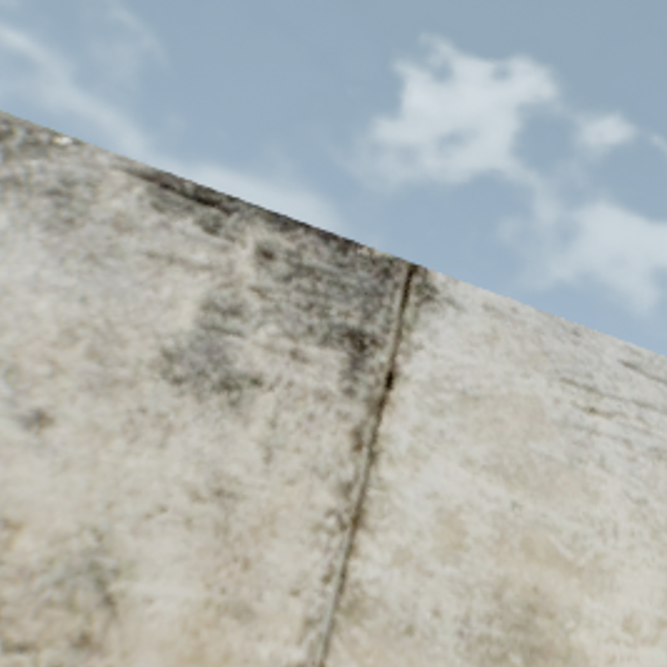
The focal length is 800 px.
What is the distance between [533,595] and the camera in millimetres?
1825

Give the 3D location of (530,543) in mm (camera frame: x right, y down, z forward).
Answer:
(472, 496, 1866)

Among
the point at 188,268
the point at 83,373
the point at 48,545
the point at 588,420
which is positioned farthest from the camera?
the point at 588,420

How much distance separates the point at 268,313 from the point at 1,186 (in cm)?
60

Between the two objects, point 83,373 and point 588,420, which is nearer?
point 83,373

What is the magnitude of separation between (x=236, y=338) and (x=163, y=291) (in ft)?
0.60

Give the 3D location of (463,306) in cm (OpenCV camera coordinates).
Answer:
(34, -7, 204)

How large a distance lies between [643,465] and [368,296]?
85cm

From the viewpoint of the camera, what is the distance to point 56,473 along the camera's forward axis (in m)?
1.68

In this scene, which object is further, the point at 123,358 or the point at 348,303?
the point at 348,303

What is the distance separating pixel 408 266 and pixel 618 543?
0.87m

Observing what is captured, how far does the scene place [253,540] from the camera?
5.65ft

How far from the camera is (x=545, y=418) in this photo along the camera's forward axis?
1988mm

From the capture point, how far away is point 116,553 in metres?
1.65

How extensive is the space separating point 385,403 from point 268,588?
464mm

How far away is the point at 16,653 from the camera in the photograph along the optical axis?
157 cm

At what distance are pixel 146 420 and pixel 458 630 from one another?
792 millimetres

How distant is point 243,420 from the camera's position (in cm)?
180

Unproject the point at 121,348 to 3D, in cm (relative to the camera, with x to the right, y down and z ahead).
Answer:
(-41, 3, 179)

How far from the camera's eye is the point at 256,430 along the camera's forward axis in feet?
5.90

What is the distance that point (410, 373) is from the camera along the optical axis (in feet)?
6.35

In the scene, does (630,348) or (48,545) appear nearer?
(48,545)

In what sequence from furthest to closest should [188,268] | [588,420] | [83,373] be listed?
[588,420] > [188,268] > [83,373]
